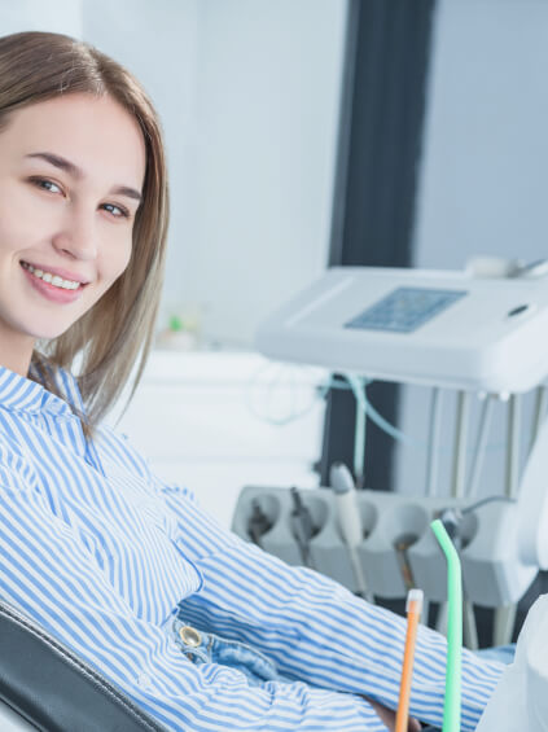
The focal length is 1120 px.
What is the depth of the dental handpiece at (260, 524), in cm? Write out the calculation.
Edges: (260, 498), (251, 542)
True size ≈ 7.3 cm
Apparent size = √((260 − 251)² + (542 − 498)²) = 45 px
Depth = focal length × true size / apparent size = 1120 × 7.3 / 45 = 181.7 cm
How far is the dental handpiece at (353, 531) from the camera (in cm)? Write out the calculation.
Edges: (342, 464), (366, 599)
True size ≈ 21.4 cm
Apparent size = √((366 − 342)² + (599 − 464)²) = 137 px
Depth = focal length × true size / apparent size = 1120 × 21.4 / 137 = 174.9 cm
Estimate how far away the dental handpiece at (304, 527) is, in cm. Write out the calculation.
Edges: (291, 487), (311, 567)
True size ≈ 13.2 cm
Apparent size = √((311 − 291)² + (567 − 487)²) = 82 px
Depth = focal length × true size / apparent size = 1120 × 13.2 / 82 = 180.3 cm
